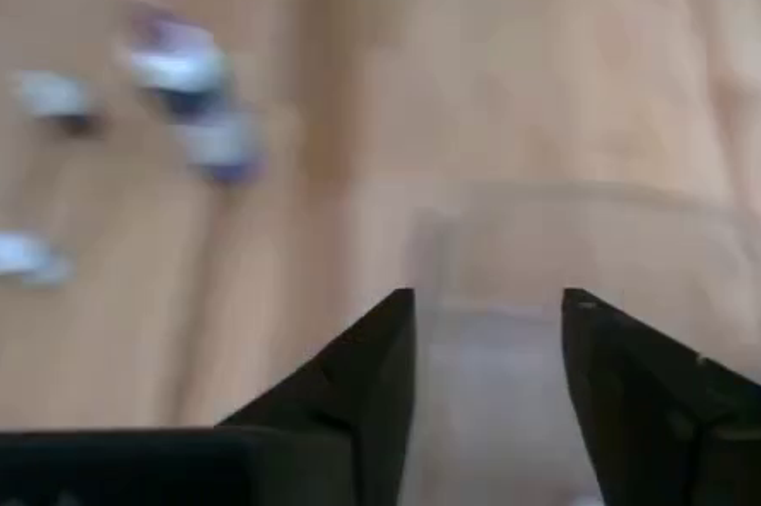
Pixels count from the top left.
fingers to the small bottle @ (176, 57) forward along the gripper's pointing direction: 5.8 inches
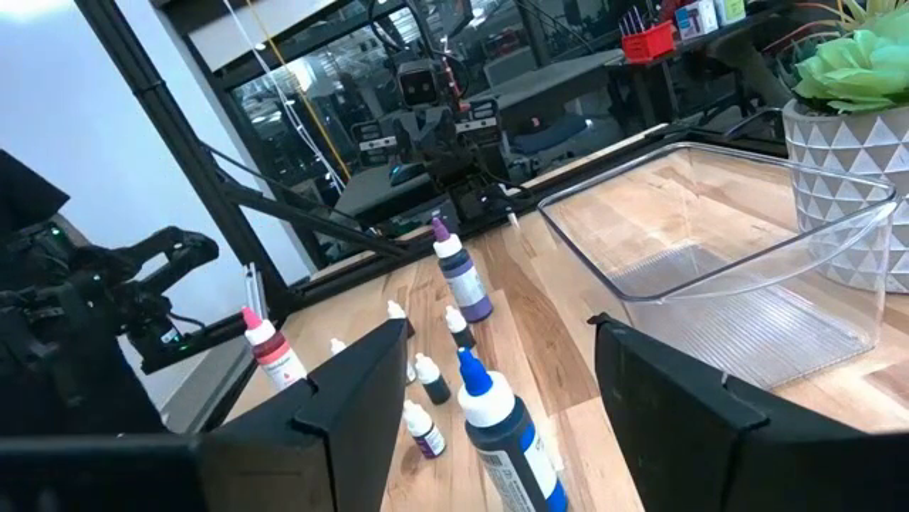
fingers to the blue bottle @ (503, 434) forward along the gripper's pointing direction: 3.6 inches
